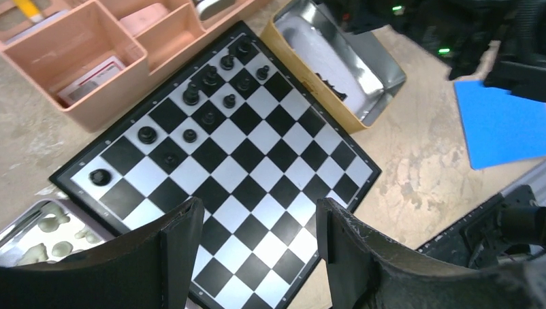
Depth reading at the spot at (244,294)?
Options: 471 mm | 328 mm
328 mm
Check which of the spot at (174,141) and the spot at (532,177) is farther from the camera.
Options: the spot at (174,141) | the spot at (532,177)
the spot at (532,177)
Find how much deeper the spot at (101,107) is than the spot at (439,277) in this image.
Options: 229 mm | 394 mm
229 mm
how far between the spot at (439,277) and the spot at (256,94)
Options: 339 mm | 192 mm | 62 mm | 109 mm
339 mm
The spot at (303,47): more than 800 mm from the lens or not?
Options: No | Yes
No
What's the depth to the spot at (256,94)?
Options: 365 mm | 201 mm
365 mm
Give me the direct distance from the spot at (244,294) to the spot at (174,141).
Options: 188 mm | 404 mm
188 mm
